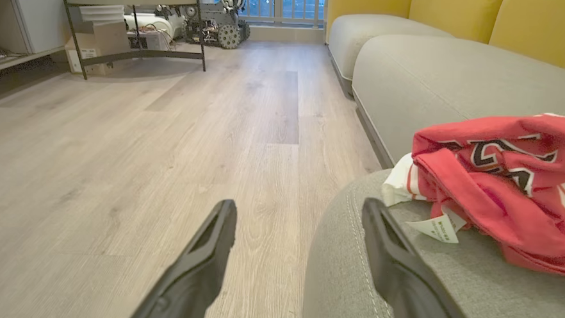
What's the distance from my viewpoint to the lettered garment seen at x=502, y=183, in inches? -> Approximately 8.9 inches.
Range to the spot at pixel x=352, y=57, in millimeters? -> Approximately 1640 millimeters.
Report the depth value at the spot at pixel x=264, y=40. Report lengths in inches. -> Approximately 136.7 inches.
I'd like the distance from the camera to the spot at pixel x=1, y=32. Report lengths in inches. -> Approximately 68.6 inches.
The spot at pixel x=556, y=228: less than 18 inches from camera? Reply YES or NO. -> YES.
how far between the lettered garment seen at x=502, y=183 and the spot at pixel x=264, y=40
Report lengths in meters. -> Approximately 3.506 meters.
